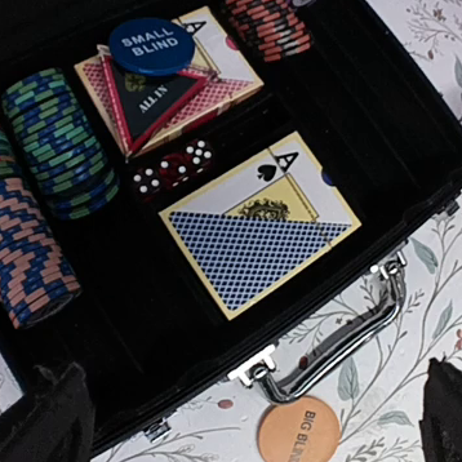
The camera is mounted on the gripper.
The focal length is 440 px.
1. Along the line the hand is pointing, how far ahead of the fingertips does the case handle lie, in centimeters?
approx. 10.3cm
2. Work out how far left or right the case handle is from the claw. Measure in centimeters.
4.7cm to the right
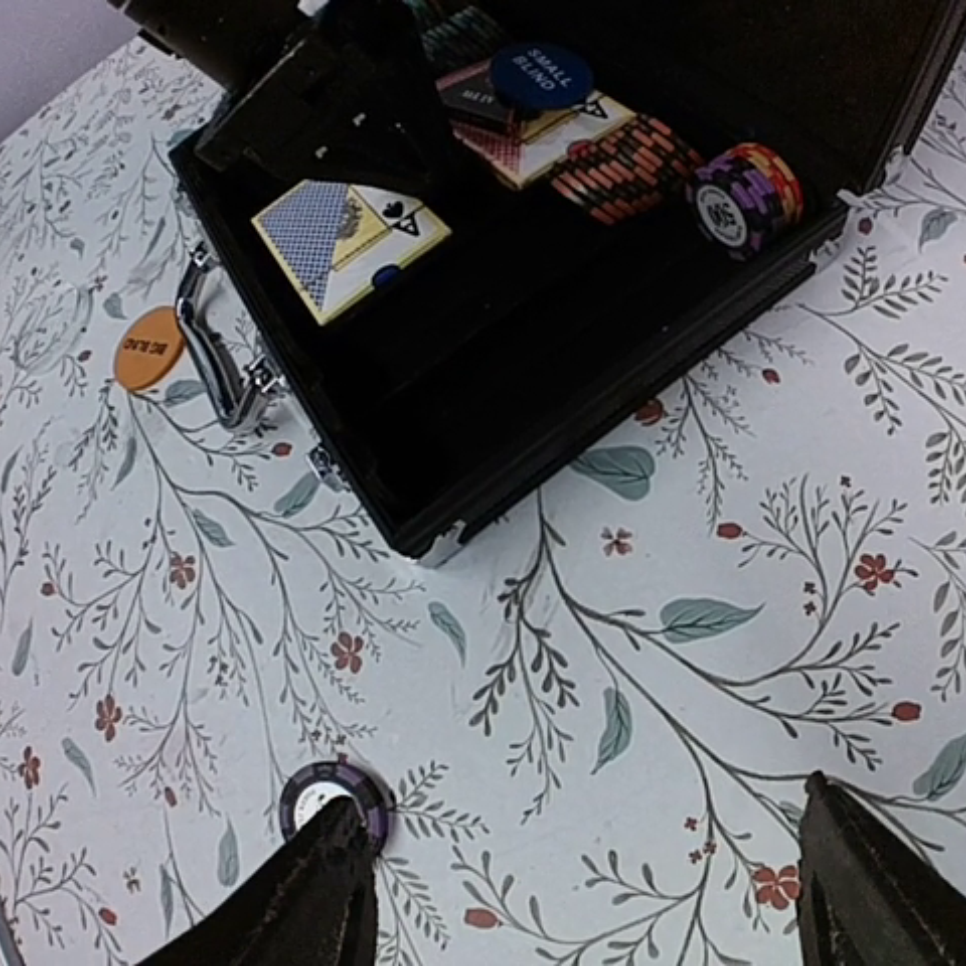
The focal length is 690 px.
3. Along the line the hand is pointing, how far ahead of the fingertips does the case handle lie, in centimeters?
approx. 18.2cm
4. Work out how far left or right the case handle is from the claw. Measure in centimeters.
13.7cm to the left
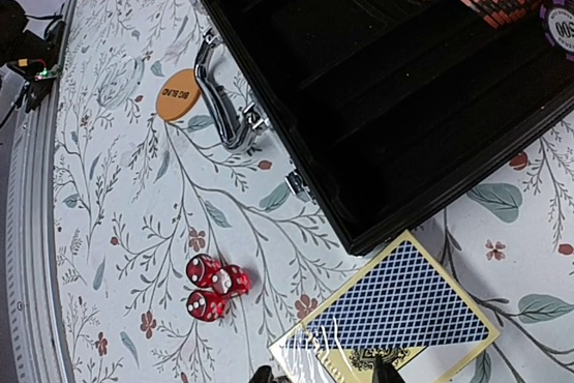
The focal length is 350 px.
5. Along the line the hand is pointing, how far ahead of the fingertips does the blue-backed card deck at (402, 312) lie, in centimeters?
approx. 4.9cm
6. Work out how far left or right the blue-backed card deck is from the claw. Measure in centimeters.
3.5cm to the right
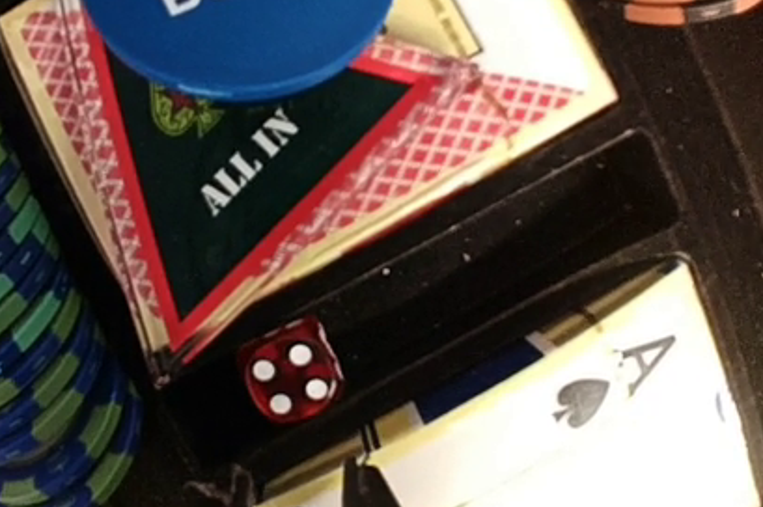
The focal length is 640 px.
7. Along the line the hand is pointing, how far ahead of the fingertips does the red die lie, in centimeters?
approx. 1.9cm
